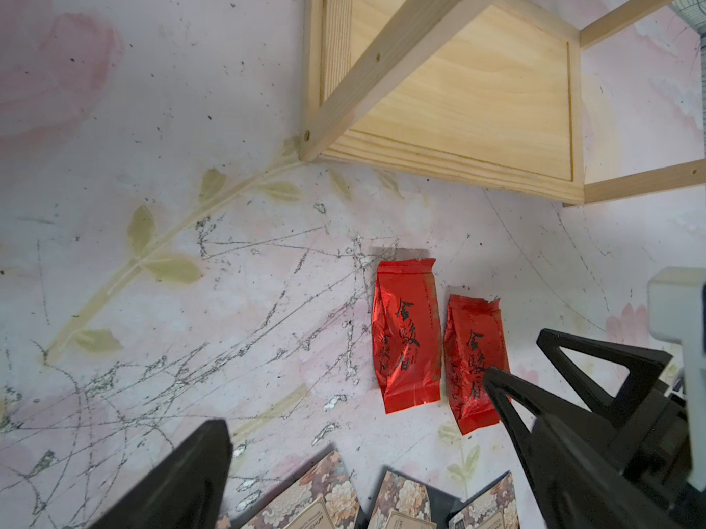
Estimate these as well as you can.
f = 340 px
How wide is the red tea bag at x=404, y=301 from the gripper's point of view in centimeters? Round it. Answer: 5 cm
